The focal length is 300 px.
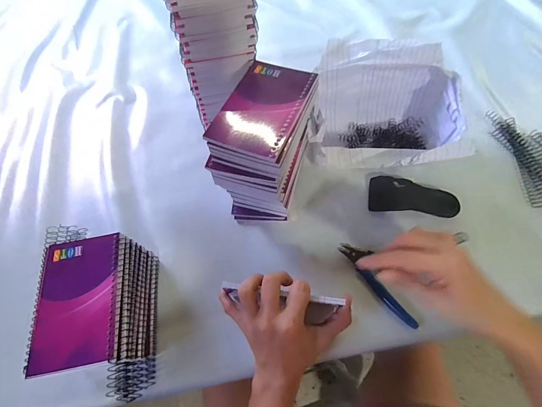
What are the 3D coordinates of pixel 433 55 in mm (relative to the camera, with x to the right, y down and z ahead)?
(217, -198, 416)

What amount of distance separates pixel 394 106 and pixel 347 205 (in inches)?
7.57

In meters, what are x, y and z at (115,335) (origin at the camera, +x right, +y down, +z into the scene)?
(-0.150, 0.127, 0.274)

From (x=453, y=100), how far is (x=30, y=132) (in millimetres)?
722

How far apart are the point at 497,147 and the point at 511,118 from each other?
64mm

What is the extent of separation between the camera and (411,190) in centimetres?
45.2

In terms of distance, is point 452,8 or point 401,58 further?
point 452,8

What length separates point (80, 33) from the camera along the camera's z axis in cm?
69.6

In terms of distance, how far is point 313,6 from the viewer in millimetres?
736

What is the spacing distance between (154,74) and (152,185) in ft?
0.922

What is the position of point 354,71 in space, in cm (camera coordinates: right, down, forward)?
(12.2, -19.5, 45.0)

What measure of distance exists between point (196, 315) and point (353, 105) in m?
0.405

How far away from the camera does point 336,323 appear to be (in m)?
0.319

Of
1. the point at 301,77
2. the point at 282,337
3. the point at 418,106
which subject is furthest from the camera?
the point at 418,106

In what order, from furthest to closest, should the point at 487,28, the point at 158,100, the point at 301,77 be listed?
the point at 487,28 > the point at 158,100 > the point at 301,77

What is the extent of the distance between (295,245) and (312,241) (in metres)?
0.025

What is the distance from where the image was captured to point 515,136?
49.8cm

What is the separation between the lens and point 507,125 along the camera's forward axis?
502mm

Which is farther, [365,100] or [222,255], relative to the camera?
[365,100]

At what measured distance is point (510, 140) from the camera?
0.493 metres

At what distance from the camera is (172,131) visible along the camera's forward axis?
533 mm

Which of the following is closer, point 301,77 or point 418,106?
point 301,77

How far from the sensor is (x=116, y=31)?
27.57 inches
